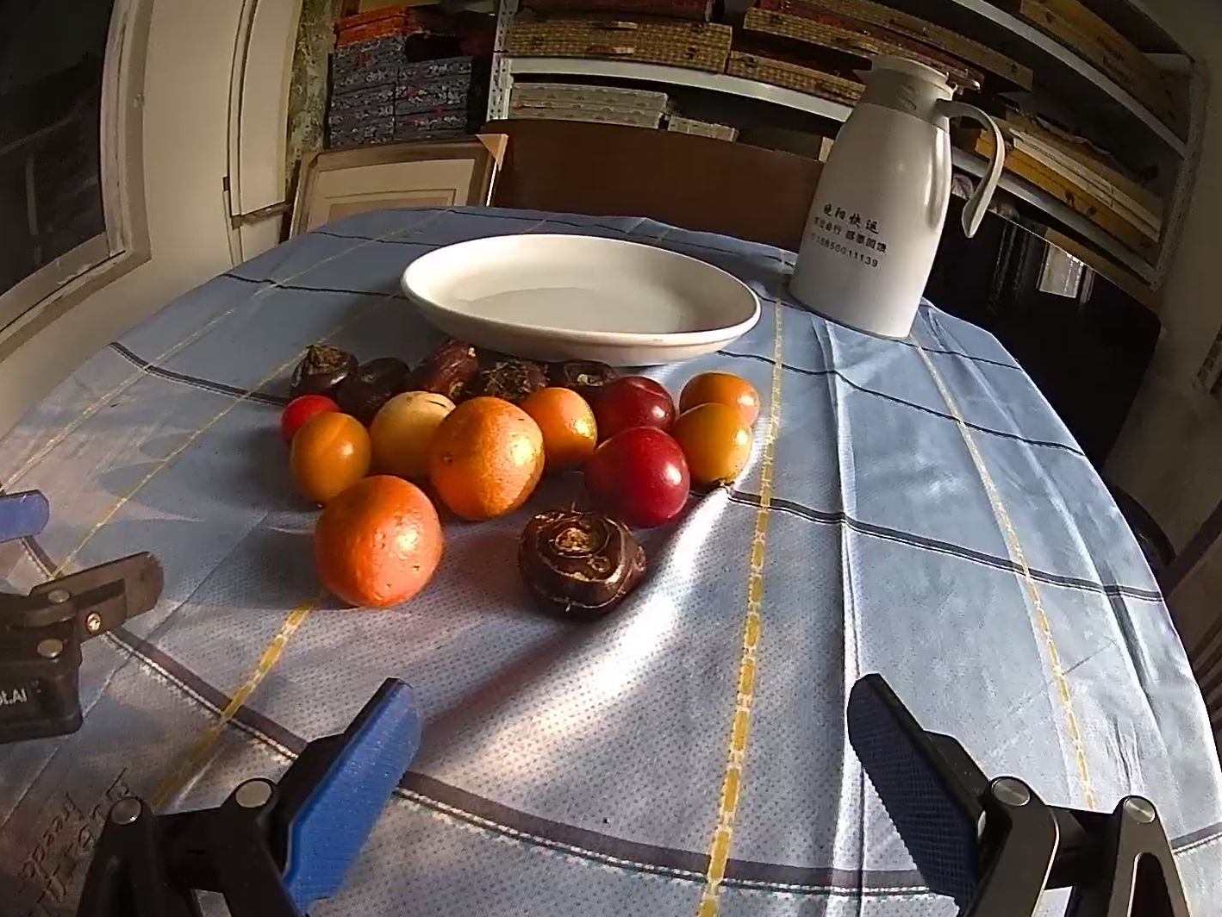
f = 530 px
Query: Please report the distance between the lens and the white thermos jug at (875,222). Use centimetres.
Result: In camera coordinates, the white thermos jug at (875,222) has a depth of 39.3 centimetres.
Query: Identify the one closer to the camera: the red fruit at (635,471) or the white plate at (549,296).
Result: Of the red fruit at (635,471) and the white plate at (549,296), the camera is closer to the red fruit.
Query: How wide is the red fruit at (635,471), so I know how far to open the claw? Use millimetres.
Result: The estimated width of the red fruit at (635,471) is 38 millimetres.
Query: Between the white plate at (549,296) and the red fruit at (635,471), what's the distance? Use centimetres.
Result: The white plate at (549,296) and the red fruit at (635,471) are 25.4 centimetres apart.
